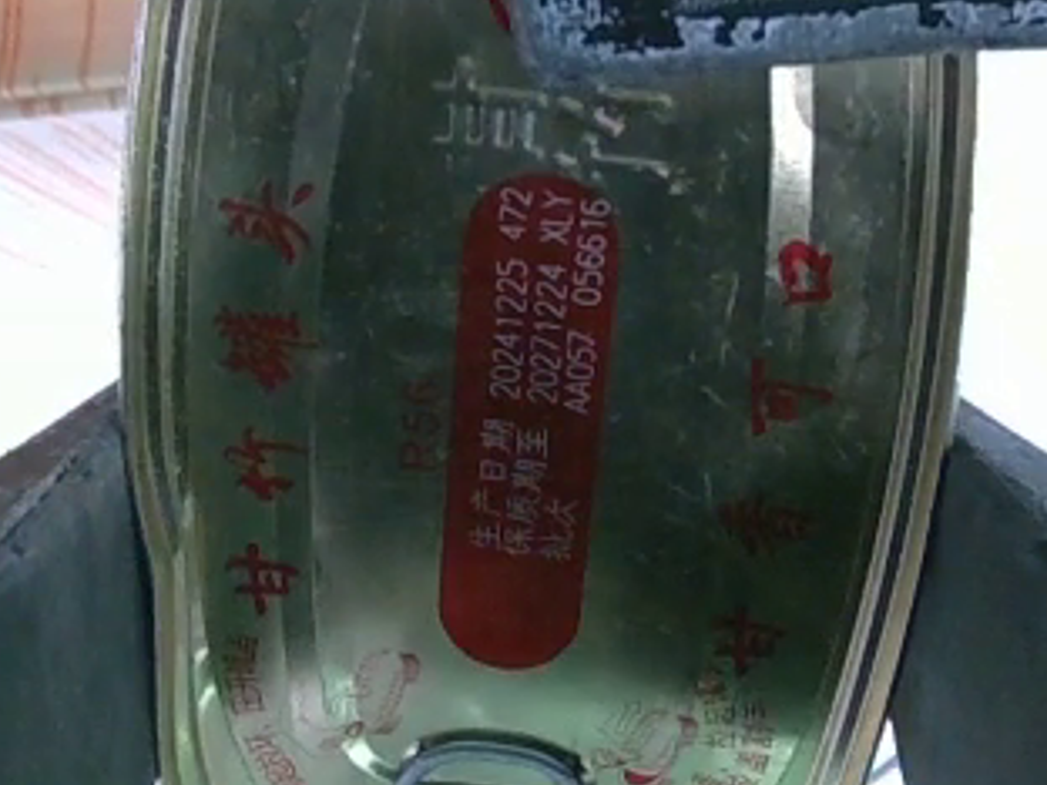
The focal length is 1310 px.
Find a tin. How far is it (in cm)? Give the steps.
Location: (541, 400)
Edges: (126, 267), (957, 312)
Span in the image = √((957 − 126)² + (312 − 267)²) = 832 px
Physical span ≈ 7.0 cm
Distance from the camera = focal length × physical span / span in the image = 1310 × 7.0 / 832 = 11.0 cm
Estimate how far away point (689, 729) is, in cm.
11.5
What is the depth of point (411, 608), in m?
0.12
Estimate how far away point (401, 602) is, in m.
0.12
